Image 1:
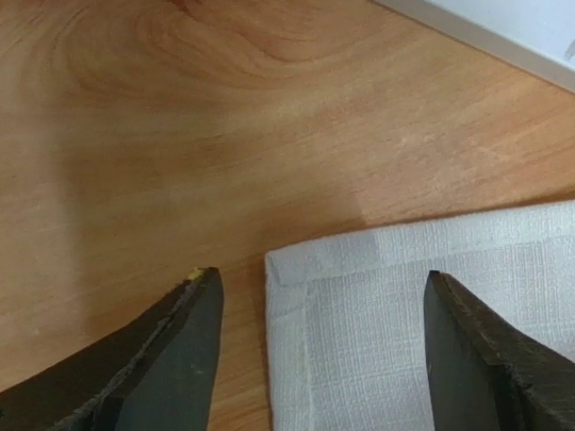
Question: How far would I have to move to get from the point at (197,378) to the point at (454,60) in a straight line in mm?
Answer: roughly 97 mm

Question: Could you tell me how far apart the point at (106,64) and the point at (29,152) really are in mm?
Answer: roughly 26 mm

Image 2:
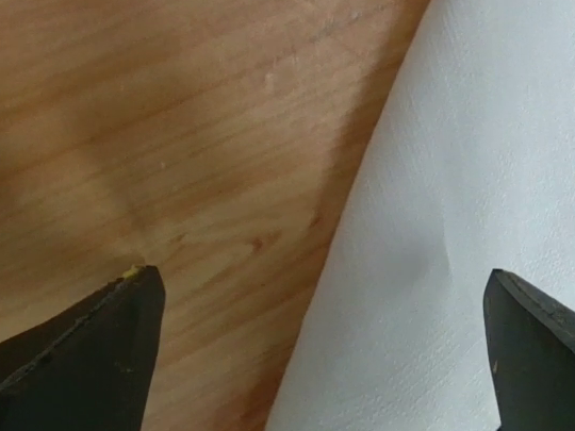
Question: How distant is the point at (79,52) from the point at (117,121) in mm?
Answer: roughly 16 mm

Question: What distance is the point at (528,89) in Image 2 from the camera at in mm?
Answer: roughly 168 mm

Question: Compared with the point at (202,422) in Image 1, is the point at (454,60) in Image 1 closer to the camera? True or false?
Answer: false

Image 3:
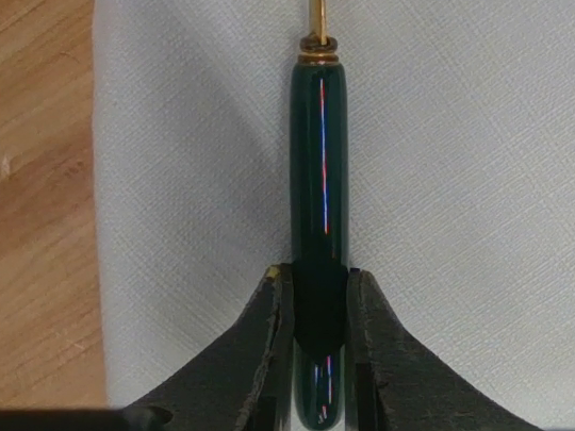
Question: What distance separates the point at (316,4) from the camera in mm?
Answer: roughly 137 mm

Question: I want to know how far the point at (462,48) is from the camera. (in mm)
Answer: roughly 142 mm

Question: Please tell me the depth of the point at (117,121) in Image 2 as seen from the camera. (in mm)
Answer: roughly 145 mm

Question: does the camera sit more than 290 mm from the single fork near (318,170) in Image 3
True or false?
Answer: false

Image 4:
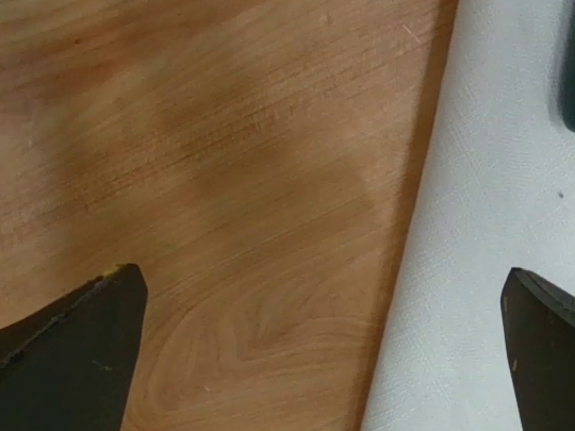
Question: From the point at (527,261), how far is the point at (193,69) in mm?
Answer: roughly 114 mm

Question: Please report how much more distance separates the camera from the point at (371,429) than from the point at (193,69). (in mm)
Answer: roughly 35 mm

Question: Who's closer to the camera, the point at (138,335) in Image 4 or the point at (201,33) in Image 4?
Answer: the point at (138,335) in Image 4

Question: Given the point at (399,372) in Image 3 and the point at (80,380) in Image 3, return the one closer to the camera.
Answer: the point at (399,372) in Image 3

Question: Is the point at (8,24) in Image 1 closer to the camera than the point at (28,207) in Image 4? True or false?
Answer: true

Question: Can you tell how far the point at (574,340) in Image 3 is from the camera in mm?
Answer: roughly 163 mm

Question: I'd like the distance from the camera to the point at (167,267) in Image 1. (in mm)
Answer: roughly 166 mm

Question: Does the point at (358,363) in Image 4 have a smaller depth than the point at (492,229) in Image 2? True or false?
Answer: false

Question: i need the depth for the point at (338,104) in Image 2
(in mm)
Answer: roughly 157 mm

